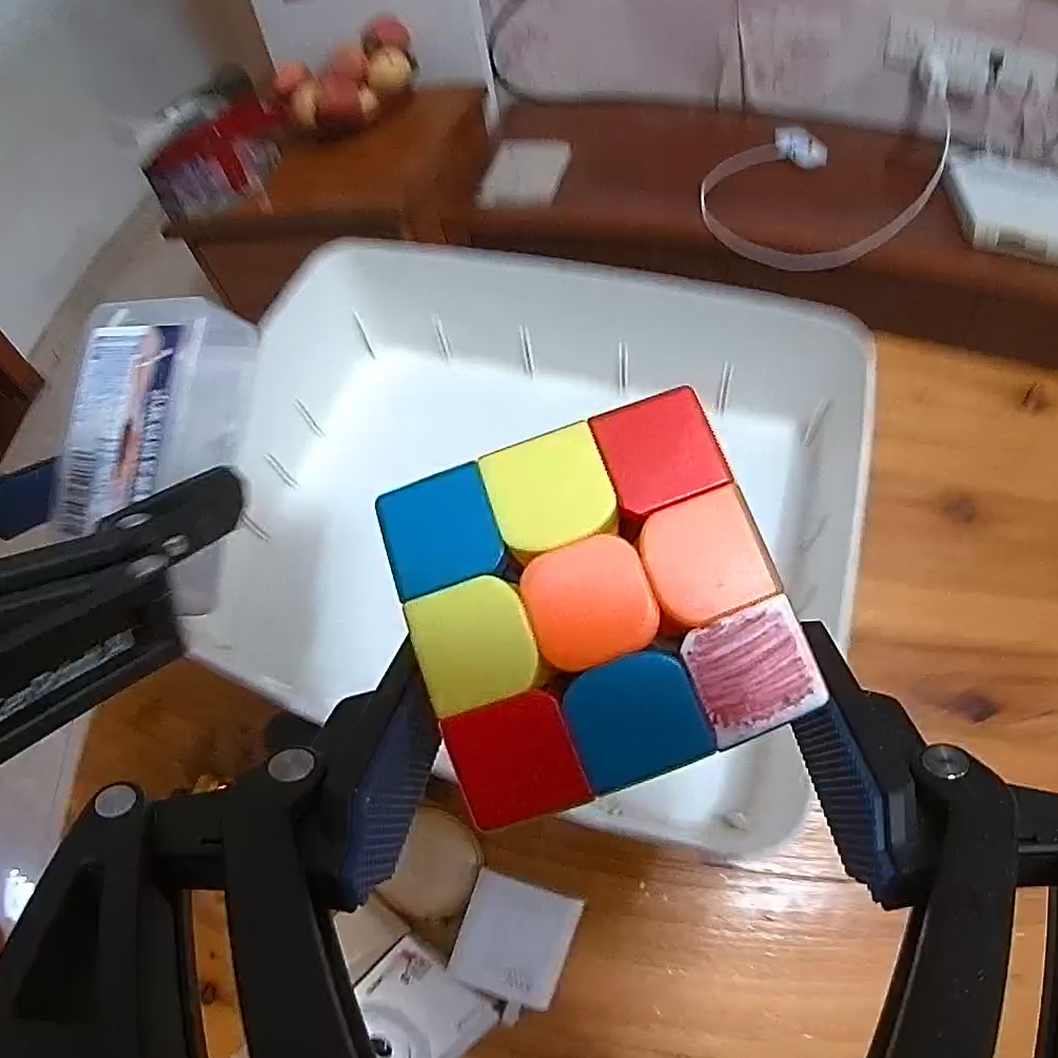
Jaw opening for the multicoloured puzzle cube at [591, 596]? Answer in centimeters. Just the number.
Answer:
5.1
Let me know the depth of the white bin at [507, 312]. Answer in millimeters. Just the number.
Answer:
351
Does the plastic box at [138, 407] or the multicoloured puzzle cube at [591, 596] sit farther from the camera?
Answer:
plastic box
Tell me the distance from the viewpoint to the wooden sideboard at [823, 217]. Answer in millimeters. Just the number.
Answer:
893
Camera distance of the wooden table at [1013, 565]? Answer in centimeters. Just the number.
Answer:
31.1
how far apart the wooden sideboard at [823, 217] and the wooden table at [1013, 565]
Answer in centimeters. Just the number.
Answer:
72.6
